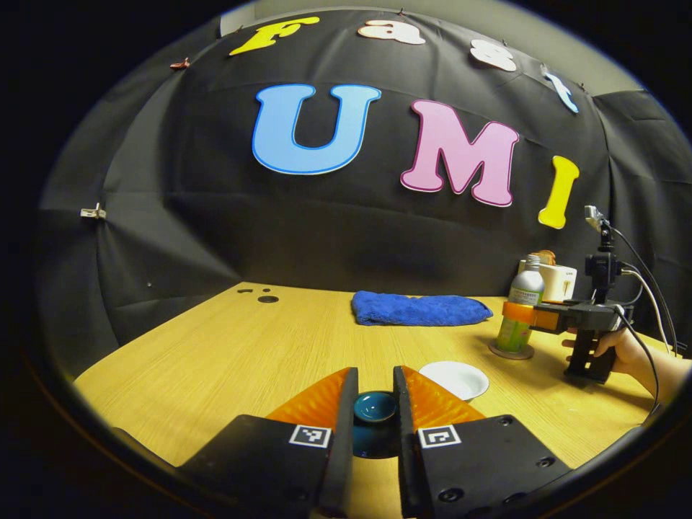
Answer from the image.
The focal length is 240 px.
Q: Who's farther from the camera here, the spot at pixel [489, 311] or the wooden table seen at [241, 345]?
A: It's the spot at pixel [489, 311].
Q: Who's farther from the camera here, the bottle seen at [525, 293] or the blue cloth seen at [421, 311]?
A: It's the blue cloth.
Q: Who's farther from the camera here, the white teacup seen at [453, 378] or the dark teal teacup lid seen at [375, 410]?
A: It's the white teacup.
